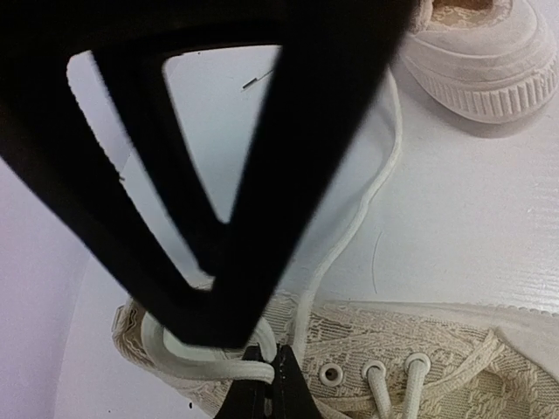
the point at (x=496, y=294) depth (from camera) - 4 inches
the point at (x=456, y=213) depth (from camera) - 5 inches
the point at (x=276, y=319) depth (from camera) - 4 inches
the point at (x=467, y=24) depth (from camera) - 5 inches
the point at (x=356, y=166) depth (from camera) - 7 inches
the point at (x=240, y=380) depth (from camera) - 3 inches
